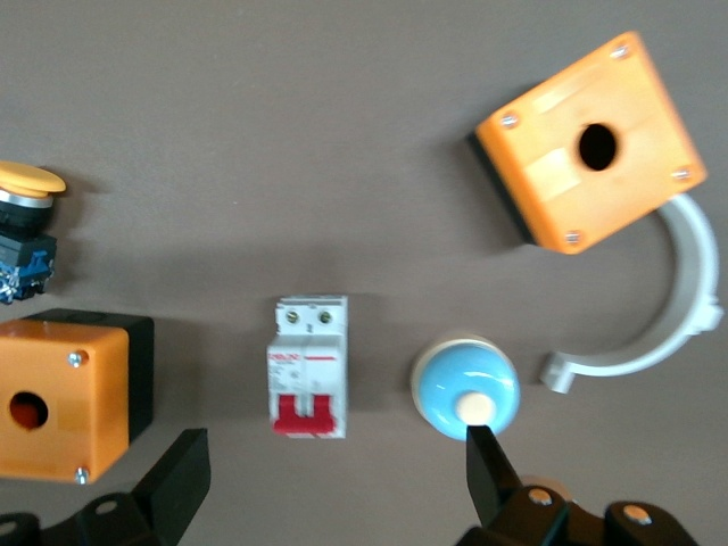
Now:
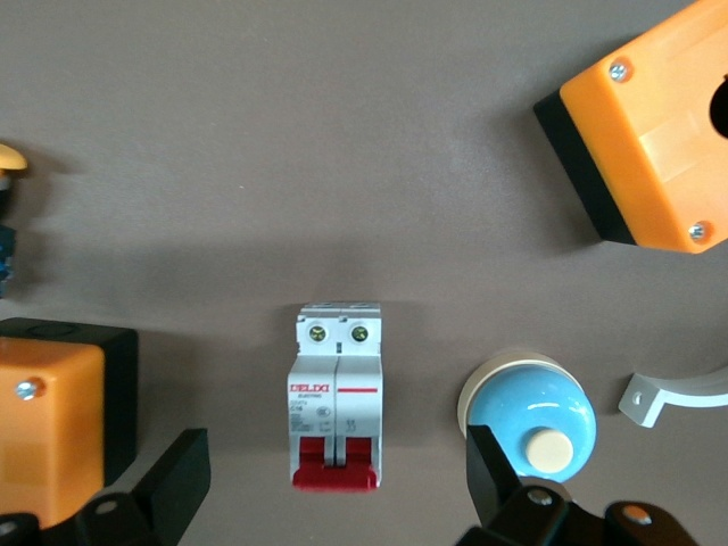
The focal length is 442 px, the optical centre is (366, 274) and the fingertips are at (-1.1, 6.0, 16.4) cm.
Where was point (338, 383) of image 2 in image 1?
[306, 353]
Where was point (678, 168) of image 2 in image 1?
[555, 191]
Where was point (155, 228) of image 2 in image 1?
[166, 235]
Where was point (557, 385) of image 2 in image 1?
[487, 359]
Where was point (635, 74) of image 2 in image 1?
[520, 122]
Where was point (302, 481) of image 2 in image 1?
[280, 427]
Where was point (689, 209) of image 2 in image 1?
[565, 221]
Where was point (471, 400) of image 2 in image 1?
[421, 373]
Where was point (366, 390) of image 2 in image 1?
[328, 358]
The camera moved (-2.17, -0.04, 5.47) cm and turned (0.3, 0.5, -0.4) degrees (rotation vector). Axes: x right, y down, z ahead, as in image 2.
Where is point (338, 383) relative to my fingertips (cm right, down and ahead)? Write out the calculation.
Match in image 1: (306, 353)
Lens distortion: small
Without the rotation = (306, 353) rotated by (-0.3, -0.5, 0.4) degrees = (301, 355)
Disparity in x = 301 − 338 = -37 px
Pixels from centre = 301 − 366 = -65 px
Depth = (focal length × move right − pixels from centre × move ahead) ÷ disparity = (442 × (-2.17) − (-65) × 5.47) ÷ (-37) = (-959.14 − (-355.55)) ÷ (-37) = -603.59 ÷ (-37) = 16.3 cm
Right of the camera = (x − centre x) × depth ÷ focal length = (338 − 366) × 16.3 ÷ 442 = -1.0 cm
Down from the camera = (y − centre y) × depth ÷ focal length = (383 − 274) × 16.3 ÷ 442 = 4.0 cm
From the fingertips = (right, down, depth) − fingertips = (-1.0, 4.0, 16.3) − (-1.1, 6.0, 16.4) = (0.1, -2.0, -0.1) cm
Between the fingers? no
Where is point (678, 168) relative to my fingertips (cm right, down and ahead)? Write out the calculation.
Match in image 1: (555, 191)
Lens distortion: small
Without the rotation = (555, 191) rotated by (-0.3, -0.5, 0.4) degrees = (551, 195)
Disparity in x = 551 − 678 = -127 px
Pixels from centre = 551 − 366 = 185 px
Depth = (focal length × move right − pixels from centre × move ahead) ÷ disparity = (442 × (-2.17) − 185 × 5.47) ÷ (-127) = (-959.14 − 1011.95) ÷ (-127) = -1971.09 ÷ (-127) = 15.5 cm
Right of the camera ≈ 11.1 cm
Down from the camera ≈ -3.8 cm
From the fingertips = (right, down, depth) − fingertips = (11.1, -3.8, 15.5) − (-1.1, 6.0, 16.4) = (12.2, -9.8, -0.9) cm
Between the fingers? no
